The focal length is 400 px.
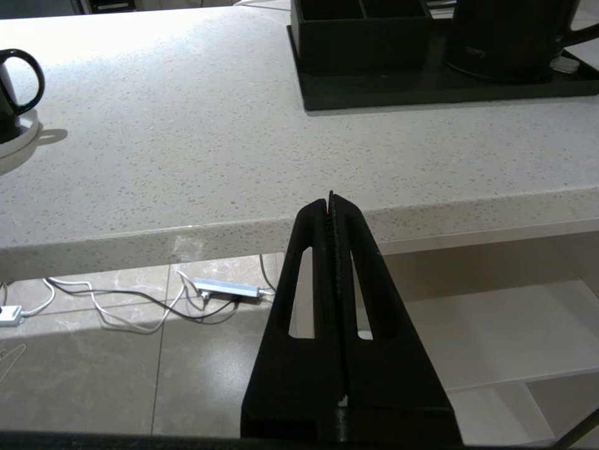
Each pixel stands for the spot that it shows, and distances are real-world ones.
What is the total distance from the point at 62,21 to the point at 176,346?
0.90 meters

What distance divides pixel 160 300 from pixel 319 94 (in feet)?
3.55

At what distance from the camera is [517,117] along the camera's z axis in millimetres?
419

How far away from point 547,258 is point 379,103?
0.55 metres

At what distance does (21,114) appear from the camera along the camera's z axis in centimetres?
40.5

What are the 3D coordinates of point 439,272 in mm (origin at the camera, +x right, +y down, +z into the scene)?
(261, 89, 747)

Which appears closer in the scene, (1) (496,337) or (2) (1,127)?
(2) (1,127)

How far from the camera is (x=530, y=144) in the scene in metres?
0.38

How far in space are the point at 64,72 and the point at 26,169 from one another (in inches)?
9.25

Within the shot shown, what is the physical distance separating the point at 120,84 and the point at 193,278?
0.96 m

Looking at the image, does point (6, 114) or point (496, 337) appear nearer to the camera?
point (6, 114)

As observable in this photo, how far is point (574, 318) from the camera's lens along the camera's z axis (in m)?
0.68

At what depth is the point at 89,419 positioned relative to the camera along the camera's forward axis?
1077 millimetres

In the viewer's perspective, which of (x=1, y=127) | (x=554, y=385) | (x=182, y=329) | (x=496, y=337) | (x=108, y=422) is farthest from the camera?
(x=182, y=329)

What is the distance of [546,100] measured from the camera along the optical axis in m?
0.44

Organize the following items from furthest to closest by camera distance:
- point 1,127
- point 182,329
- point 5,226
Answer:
point 182,329, point 1,127, point 5,226

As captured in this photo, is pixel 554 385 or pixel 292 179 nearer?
pixel 292 179

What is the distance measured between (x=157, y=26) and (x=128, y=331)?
945 millimetres

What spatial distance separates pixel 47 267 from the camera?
307 millimetres

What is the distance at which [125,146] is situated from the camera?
1.302 feet

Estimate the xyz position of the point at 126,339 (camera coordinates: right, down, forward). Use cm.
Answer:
(-54.2, 35.9, 123.2)

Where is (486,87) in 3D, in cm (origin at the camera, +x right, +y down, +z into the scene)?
(20.3, -14.9, 43.3)

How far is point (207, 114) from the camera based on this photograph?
0.44 meters
